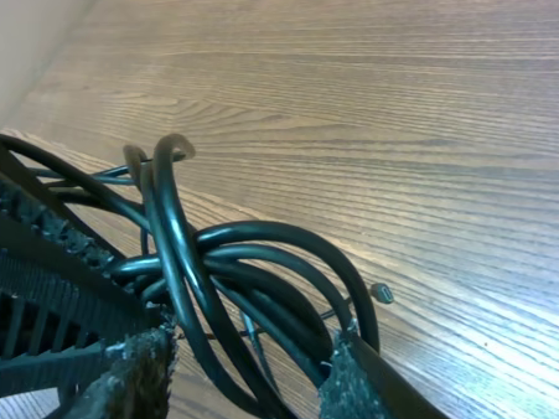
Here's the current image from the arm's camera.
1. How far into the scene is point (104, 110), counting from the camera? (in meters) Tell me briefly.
Somewhere near 0.640 meters.
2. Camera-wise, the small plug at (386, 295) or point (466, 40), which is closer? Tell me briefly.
The small plug at (386, 295) is nearer the lens.
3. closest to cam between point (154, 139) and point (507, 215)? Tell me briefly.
That would be point (507, 215).
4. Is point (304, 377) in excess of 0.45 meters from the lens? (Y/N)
N
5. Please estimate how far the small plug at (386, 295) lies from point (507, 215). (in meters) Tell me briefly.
roughly 0.110 meters
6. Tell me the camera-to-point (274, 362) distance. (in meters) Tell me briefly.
Somewhere near 0.336 meters.
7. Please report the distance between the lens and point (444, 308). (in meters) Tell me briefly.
0.304 meters.
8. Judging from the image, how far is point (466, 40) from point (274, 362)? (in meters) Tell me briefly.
Straight line: 0.357 meters.
